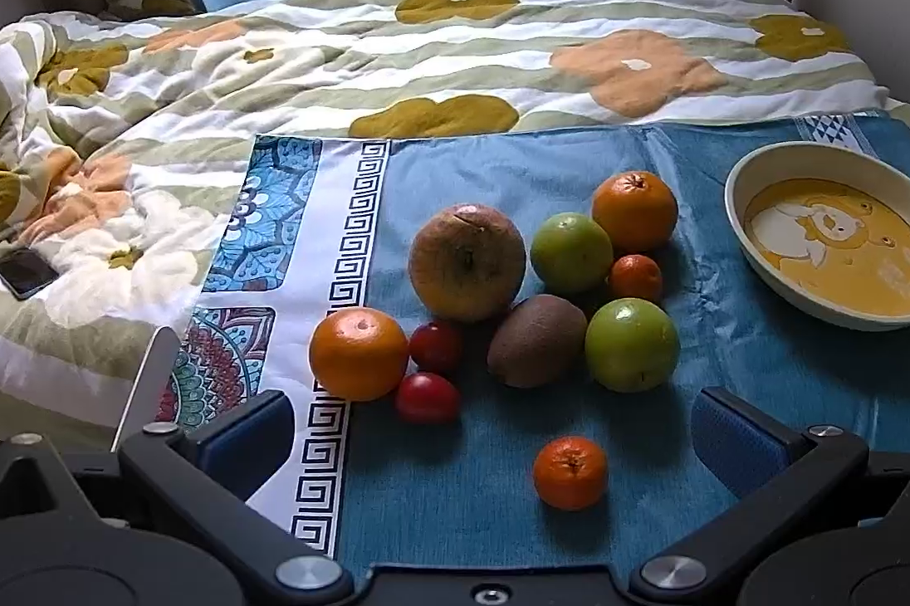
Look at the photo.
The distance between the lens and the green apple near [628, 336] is 13.2in.
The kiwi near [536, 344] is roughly 1.8in across.
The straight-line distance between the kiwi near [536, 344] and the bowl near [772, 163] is 10.7in.
